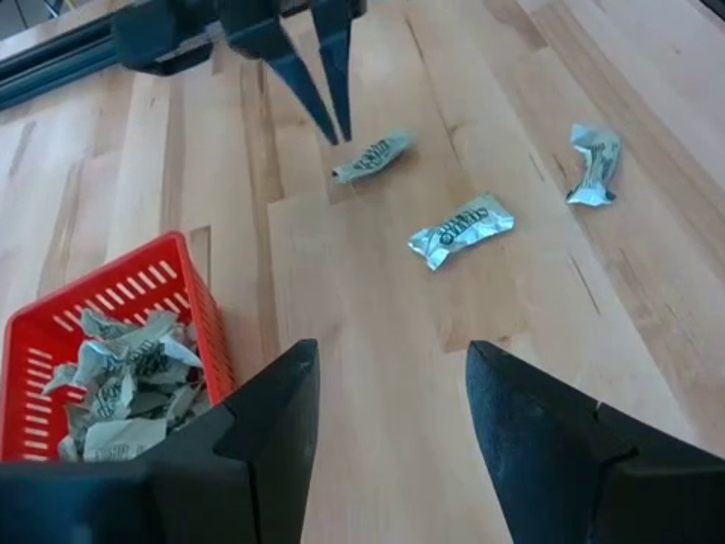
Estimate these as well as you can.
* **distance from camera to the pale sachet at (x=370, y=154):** 0.325m
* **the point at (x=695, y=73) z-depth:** 0.298m
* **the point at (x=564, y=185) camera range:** 0.281m
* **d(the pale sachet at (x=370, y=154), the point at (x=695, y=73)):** 0.201m
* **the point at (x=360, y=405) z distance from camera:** 0.245m
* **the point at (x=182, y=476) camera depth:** 0.039m
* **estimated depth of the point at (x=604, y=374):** 0.222m
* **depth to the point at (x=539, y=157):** 0.296m
